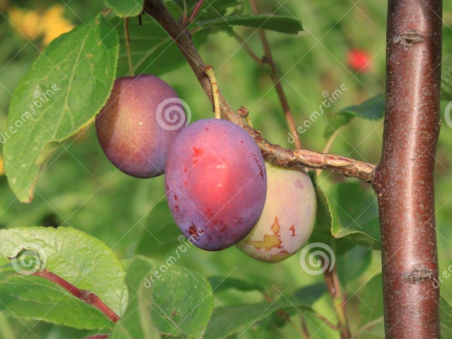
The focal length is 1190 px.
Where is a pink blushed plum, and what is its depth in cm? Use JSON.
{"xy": [214, 182], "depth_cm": 38.2}
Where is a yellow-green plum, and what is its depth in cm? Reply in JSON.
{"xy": [282, 216], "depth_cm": 41.3}
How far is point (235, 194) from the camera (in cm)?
38.5
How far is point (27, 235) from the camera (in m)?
0.371
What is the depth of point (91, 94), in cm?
37.5
